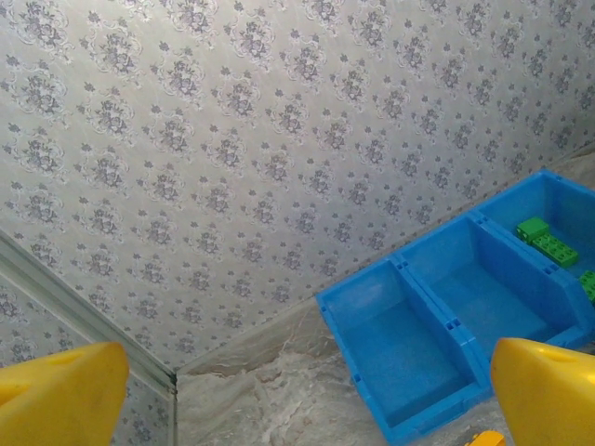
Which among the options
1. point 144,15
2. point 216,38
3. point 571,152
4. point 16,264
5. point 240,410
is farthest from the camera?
point 571,152

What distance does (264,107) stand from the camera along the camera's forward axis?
0.58 m

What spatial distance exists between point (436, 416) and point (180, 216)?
49.0 cm

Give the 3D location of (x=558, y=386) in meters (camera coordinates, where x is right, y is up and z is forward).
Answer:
(0.049, -0.031, 0.069)

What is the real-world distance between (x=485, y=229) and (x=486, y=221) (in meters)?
0.02

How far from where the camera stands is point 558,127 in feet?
2.51

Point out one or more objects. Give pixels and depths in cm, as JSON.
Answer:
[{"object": "bin", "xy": [395, 265], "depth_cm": 60.2}]

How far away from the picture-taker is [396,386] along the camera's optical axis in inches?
22.41

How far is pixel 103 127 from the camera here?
0.53 metres

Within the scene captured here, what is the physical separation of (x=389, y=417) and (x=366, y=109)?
1.617ft

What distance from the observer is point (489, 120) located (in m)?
0.71

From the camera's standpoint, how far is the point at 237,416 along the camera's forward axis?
64.0cm

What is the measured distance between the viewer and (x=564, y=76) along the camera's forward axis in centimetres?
70.6

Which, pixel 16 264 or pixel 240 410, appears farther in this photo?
pixel 240 410

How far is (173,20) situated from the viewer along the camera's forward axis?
19.12 inches

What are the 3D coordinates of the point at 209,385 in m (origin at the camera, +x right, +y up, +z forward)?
(-0.182, -0.319, 0.715)

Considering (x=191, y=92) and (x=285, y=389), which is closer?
(x=191, y=92)

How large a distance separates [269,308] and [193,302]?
6.31 inches
